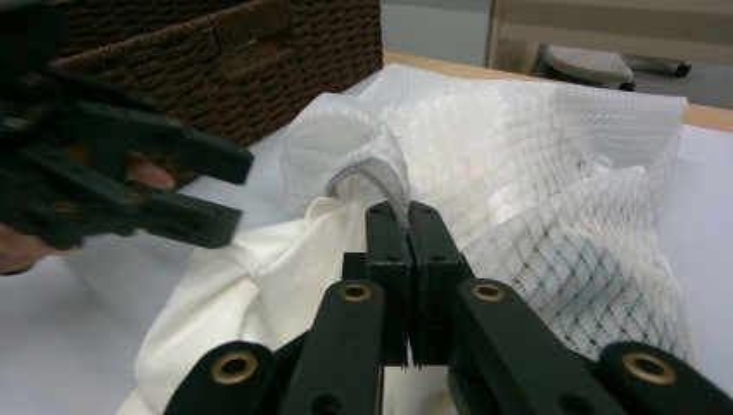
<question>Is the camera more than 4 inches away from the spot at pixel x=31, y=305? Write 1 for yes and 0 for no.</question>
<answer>1</answer>
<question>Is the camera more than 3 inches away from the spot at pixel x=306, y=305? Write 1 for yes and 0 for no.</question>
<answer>1</answer>
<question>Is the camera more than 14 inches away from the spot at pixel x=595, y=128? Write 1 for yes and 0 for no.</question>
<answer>0</answer>
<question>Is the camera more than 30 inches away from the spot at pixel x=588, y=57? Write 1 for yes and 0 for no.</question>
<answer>1</answer>
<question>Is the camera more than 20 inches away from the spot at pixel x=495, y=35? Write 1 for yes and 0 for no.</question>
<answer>1</answer>
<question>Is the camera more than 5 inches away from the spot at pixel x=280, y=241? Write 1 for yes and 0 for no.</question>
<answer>1</answer>
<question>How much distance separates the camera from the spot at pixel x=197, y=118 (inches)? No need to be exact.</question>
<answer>12 inches</answer>
